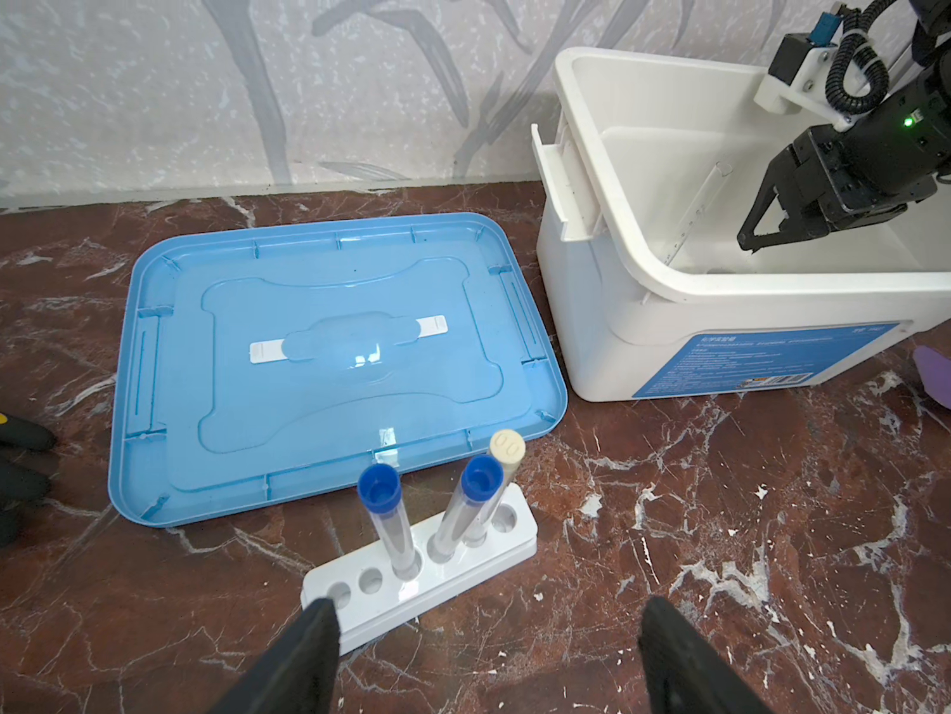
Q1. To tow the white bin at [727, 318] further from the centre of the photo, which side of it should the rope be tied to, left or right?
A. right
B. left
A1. A. right

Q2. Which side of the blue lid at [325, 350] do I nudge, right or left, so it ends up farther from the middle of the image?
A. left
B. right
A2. B. right

